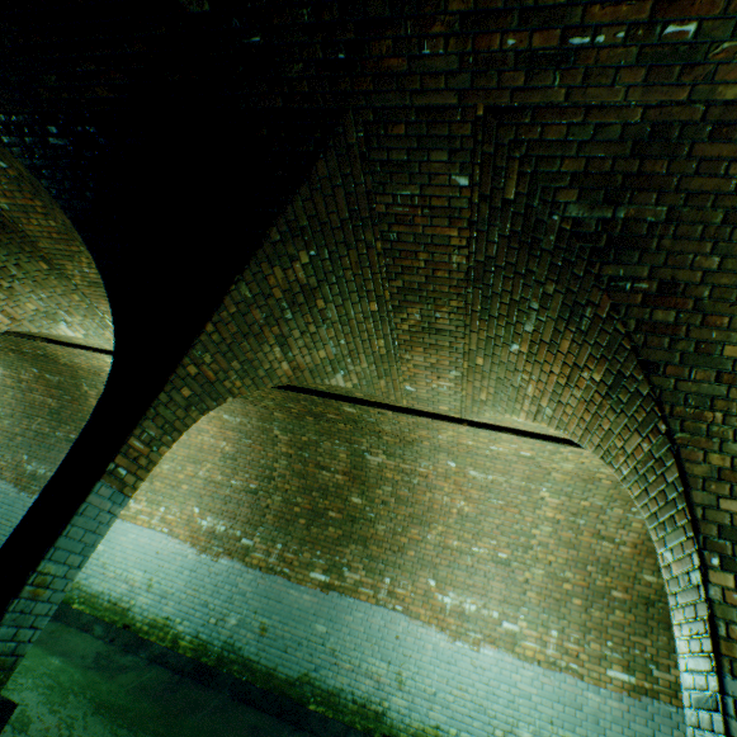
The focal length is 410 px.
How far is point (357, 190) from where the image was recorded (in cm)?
342

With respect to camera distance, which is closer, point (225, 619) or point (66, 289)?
point (66, 289)

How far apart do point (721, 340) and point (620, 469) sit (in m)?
1.34

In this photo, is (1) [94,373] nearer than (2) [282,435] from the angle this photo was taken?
No

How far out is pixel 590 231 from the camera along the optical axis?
2.78 m

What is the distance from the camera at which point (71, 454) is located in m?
3.75

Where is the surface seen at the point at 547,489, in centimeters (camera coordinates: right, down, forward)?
(293, 197, 648)

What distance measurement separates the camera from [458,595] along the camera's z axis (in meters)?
6.85

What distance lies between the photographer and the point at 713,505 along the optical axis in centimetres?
255

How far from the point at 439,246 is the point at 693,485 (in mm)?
2621

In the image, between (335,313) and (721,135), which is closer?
(721,135)

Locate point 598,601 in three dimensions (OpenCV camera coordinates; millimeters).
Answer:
(3723, 3773, 6360)

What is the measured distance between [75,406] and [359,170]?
9.93 metres

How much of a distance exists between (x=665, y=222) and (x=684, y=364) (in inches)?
38.4

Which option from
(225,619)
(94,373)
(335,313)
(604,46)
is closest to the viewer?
(604,46)

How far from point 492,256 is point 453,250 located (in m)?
0.35

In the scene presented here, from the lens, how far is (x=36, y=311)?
21.9 feet

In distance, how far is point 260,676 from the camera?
22.0 ft

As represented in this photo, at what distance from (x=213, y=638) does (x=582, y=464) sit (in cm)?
686

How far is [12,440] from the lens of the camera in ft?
34.2

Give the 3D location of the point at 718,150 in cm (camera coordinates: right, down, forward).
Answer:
(208, -130, 235)

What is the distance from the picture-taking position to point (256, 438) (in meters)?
8.33

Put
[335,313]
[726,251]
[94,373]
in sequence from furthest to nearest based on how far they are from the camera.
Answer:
1. [94,373]
2. [335,313]
3. [726,251]
